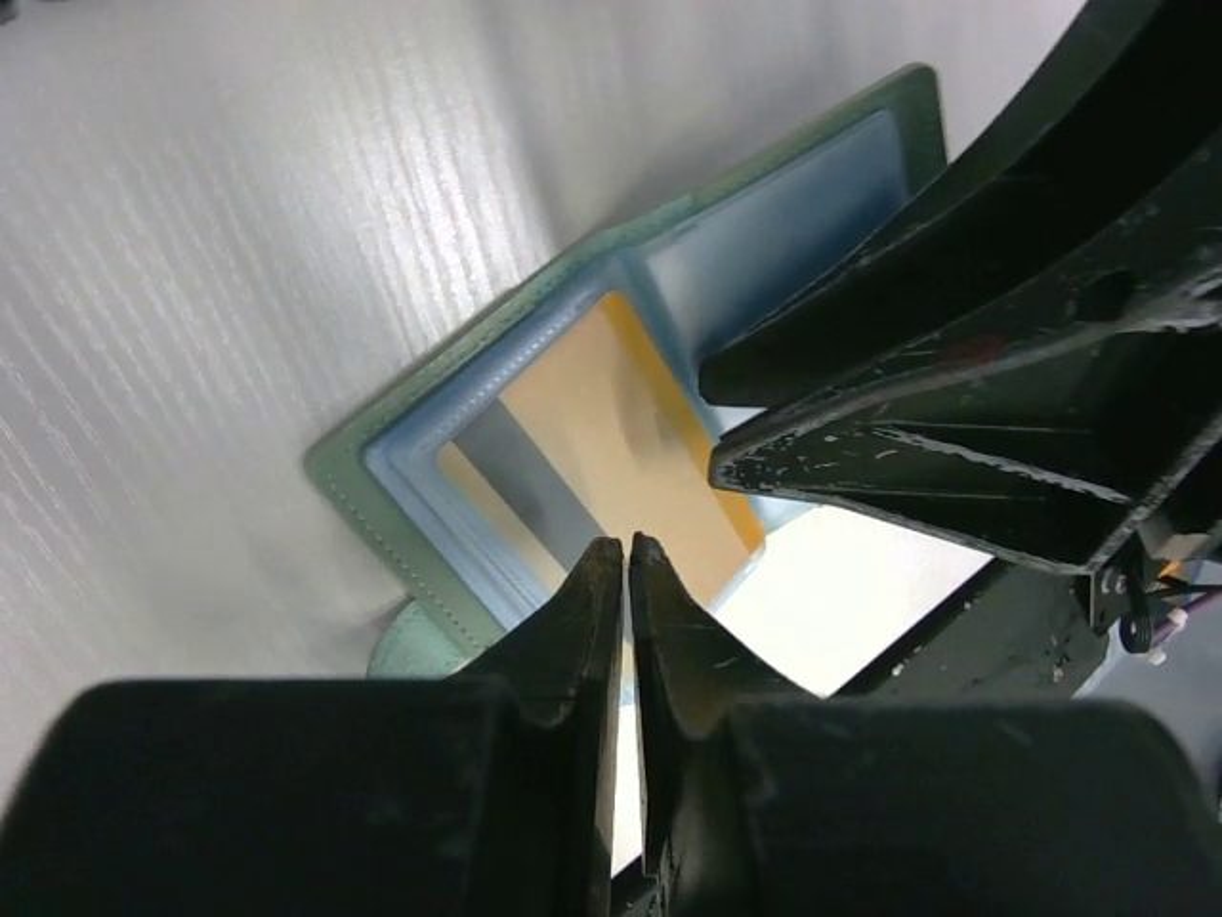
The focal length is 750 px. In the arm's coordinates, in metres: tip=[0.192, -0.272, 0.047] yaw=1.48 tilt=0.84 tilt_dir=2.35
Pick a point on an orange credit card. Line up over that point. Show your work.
Orange credit card: pixel (621, 411)
Going straight down, the gripper lands at: (562, 522)
Offset right in the picture: about 0.015 m
Offset up in the picture: about 0.024 m
Picture right, in the arm's axes = (cos(yaw), sin(yaw)) = (cos(1.48), sin(1.48)) = (0.091, 0.996)
Picture up, in the arm's axes = (-sin(yaw), cos(yaw)) = (-0.996, 0.091)
Move = offset right * picture right + offset up * picture up = 0.015 * (0.091, 0.996) + 0.024 * (-0.996, 0.091) = (-0.023, 0.017) m
Target = tip + move = (0.192, -0.272) + (-0.023, 0.017) = (0.169, -0.255) m
Length of the move = sqrt((-0.023)^2 + 0.017^2) = 0.029 m
Lined up to begin with (within 0.02 m)? 0.029 >= 0.02, so no
